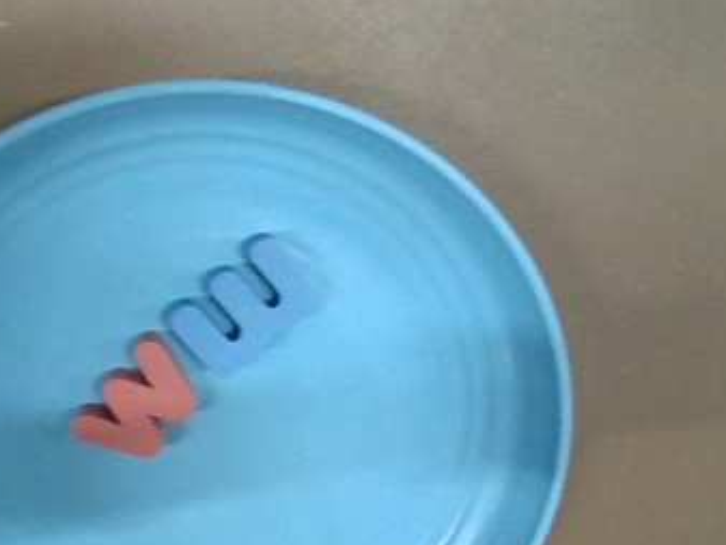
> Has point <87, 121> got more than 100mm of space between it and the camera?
Yes
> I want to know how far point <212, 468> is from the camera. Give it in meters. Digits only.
0.234
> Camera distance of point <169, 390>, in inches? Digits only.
8.6
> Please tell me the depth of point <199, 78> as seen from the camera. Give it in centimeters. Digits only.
21.4
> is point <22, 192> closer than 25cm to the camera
Yes
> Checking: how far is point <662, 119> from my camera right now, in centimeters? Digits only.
24.2
